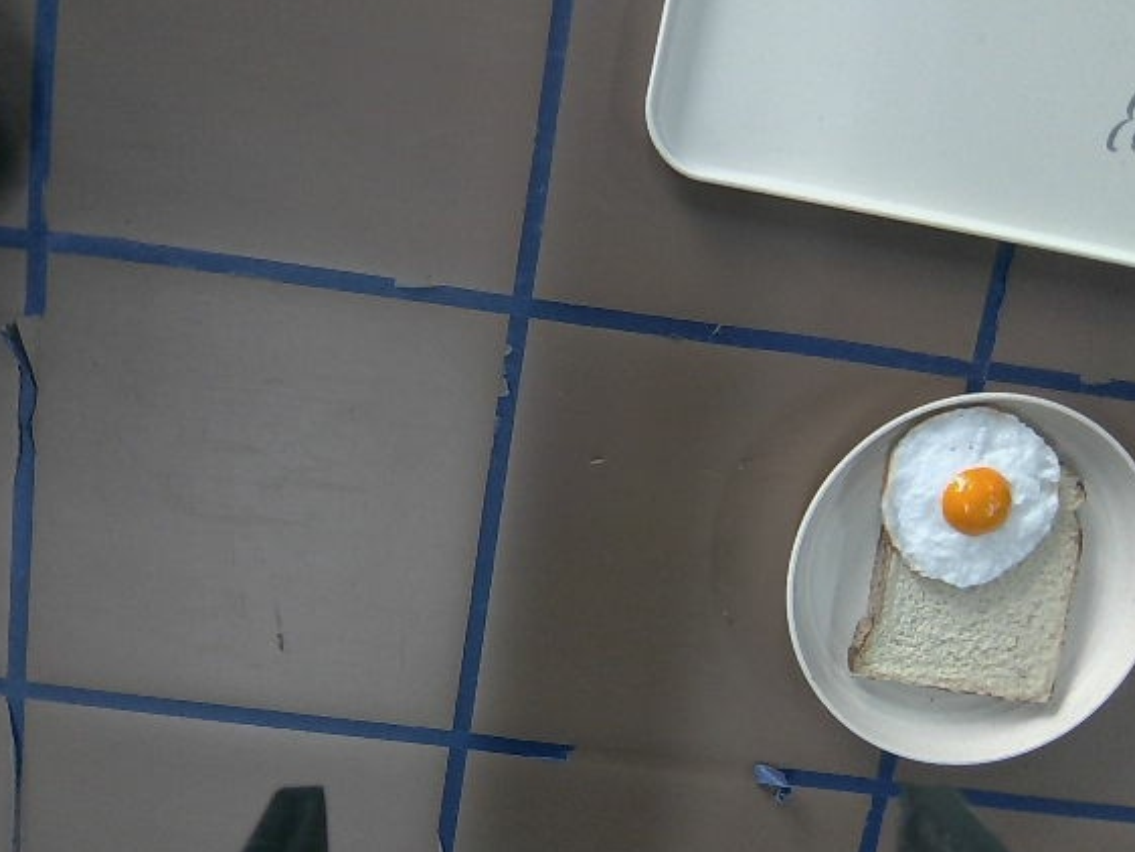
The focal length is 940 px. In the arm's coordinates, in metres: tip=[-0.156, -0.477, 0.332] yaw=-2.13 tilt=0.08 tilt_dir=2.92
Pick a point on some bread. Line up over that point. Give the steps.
Bread: pixel (986, 640)
Going straight down, the gripper lands at: (537, 465)
Gap right in the picture ≈ 0.236 m
Gap up in the picture ≈ -0.094 m
Picture right, in the arm's axes = (cos(yaw), sin(yaw)) = (cos(-2.13), sin(-2.13)) = (-0.531, -0.848)
Picture up, in the arm's axes = (-sin(yaw), cos(yaw)) = (0.848, -0.531)
Move = gap right × picture right + gap up × picture up = 0.236 × (-0.531, -0.848) + (-0.094) × (0.848, -0.531) = (-0.205, -0.150) m
New position = tip + move = (-0.156, -0.477) + (-0.205, -0.150) = (-0.361, -0.627) m
Length of the move = √((-0.205)² + (-0.150)²) = 0.254 m
Already lined up (within 0.02 m)? 0.254 ≥ 0.02, so no
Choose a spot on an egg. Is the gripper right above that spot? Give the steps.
Egg: pixel (968, 498)
Going straight down, the gripper lands at: (537, 465)
Gap right in the picture ≈ 0.212 m
Gap up in the picture ≈ -0.013 m
Picture right, in the arm's axes = (cos(yaw), sin(yaw)) = (cos(-2.13), sin(-2.13)) = (-0.531, -0.848)
Picture up, in the arm's axes = (-sin(yaw), cos(yaw)) = (0.848, -0.531)
Move = gap right × picture right + gap up × picture up = 0.212 × (-0.531, -0.848) + (-0.013) × (0.848, -0.531) = (-0.124, -0.173) m
New position = tip + move = (-0.156, -0.477) + (-0.124, -0.173) = (-0.280, -0.650) m
Length of the move = √((-0.124)² + (-0.173)²) = 0.213 m
Lined up (within 0.02 m)? 0.213 ≥ 0.02, so no
